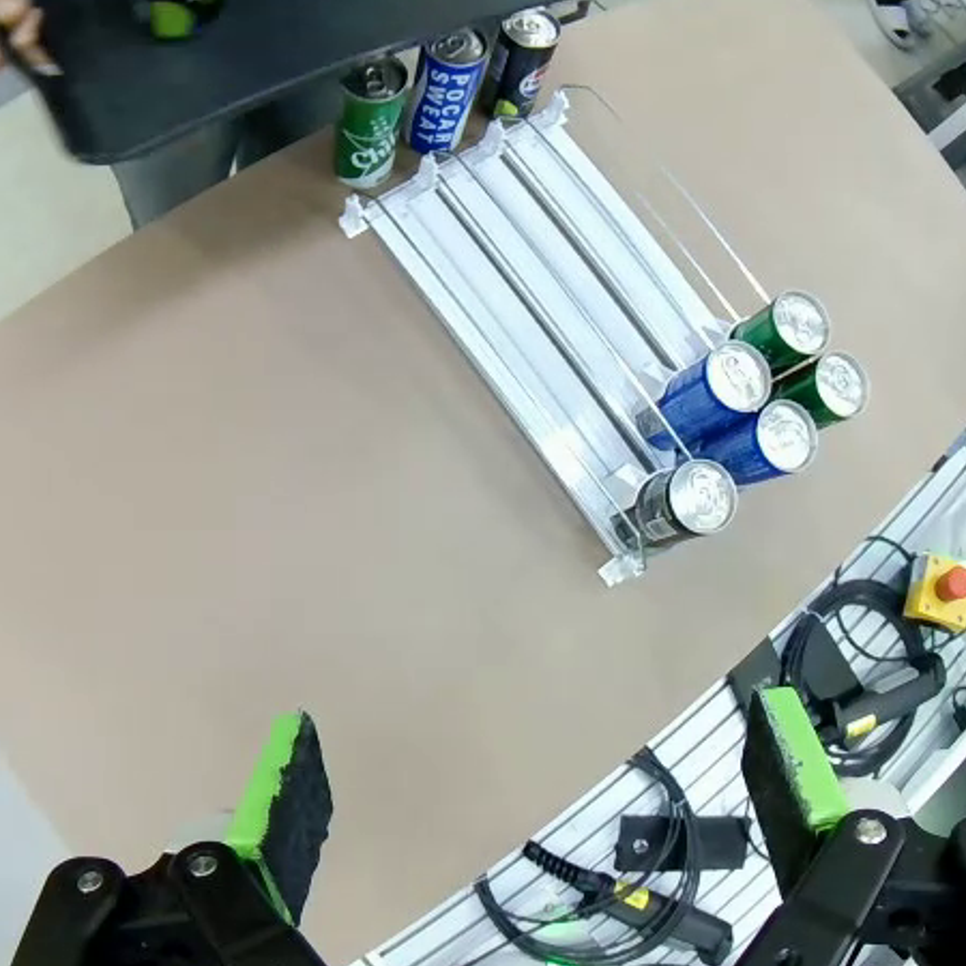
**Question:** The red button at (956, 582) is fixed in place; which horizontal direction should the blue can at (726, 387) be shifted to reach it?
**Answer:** right

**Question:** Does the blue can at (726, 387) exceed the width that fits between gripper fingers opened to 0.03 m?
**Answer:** yep

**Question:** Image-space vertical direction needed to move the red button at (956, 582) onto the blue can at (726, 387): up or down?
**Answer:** up

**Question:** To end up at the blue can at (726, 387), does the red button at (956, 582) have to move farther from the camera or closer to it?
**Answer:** closer

